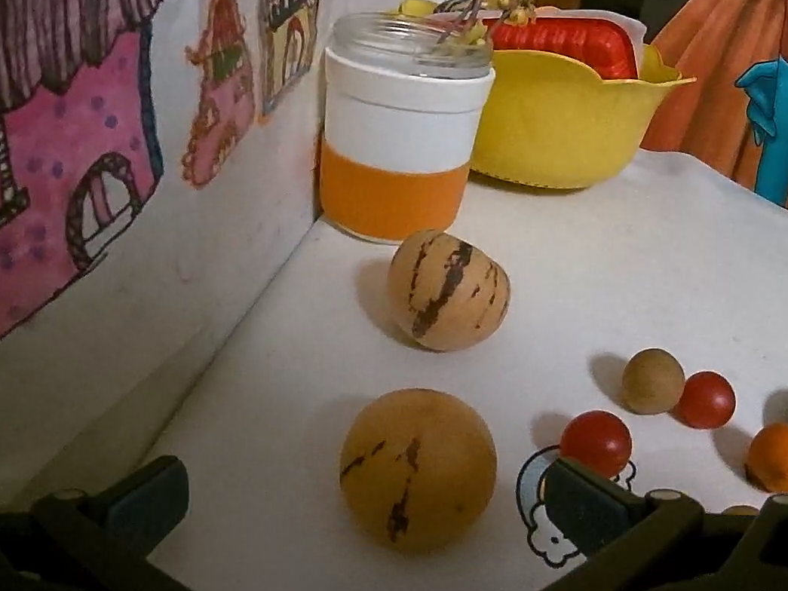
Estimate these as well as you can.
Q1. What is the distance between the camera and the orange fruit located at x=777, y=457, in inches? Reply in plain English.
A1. The depth is 6.6 inches.

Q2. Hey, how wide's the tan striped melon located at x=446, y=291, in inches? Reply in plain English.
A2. Looks like 1.9 inches.

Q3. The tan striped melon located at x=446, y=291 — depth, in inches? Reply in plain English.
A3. The camera is 7.8 inches from the tan striped melon located at x=446, y=291.

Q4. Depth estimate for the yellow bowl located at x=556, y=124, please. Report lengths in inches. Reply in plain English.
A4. Roughly 11.6 inches.

